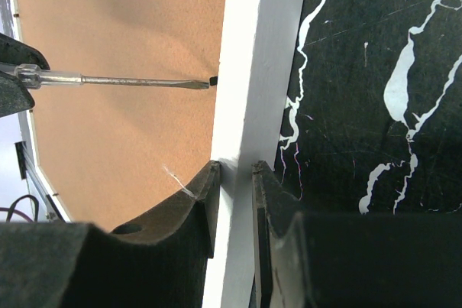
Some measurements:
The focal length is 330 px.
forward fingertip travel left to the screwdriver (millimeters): 16
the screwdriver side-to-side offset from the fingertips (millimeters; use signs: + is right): -77
